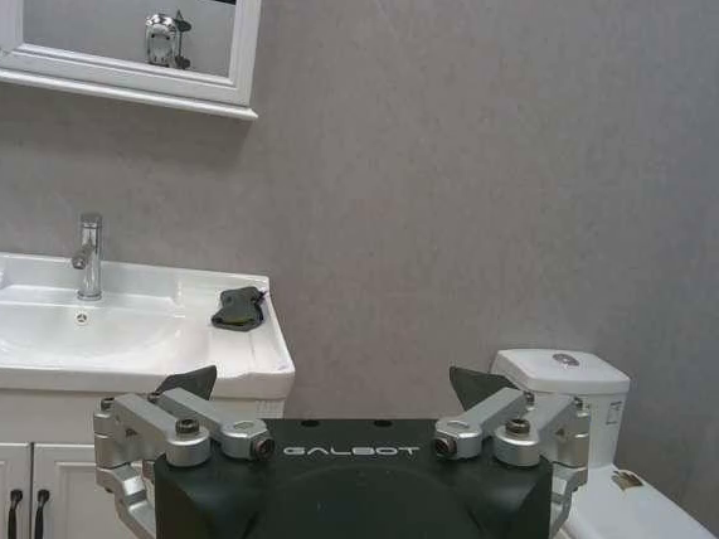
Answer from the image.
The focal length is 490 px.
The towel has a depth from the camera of 98.5 cm.
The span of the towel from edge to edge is 9.1 cm.
